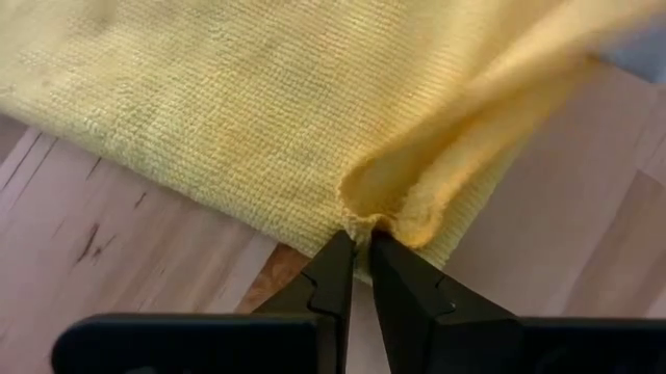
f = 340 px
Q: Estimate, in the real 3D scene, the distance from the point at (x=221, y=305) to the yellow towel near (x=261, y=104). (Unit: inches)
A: 2.5in
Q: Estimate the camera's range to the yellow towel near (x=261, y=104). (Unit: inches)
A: 4.1in
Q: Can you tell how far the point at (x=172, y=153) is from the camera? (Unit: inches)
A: 3.9in
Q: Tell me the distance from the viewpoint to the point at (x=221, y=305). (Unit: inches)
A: 4.1in
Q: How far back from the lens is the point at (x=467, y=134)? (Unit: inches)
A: 4.2in
